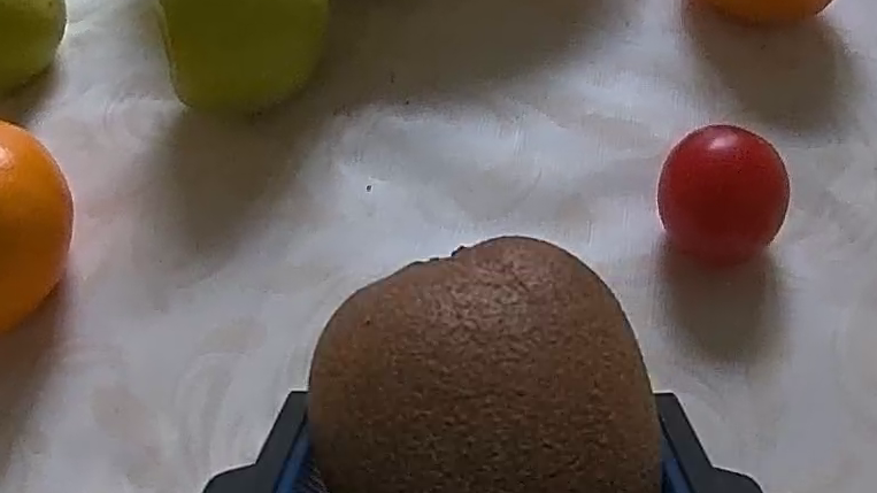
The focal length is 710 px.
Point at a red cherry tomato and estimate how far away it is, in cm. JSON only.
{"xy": [721, 197], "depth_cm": 14.7}
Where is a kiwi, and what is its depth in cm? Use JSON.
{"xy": [485, 434], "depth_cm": 8.6}
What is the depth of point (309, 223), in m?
0.175
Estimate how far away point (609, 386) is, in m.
0.091
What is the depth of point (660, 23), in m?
0.212
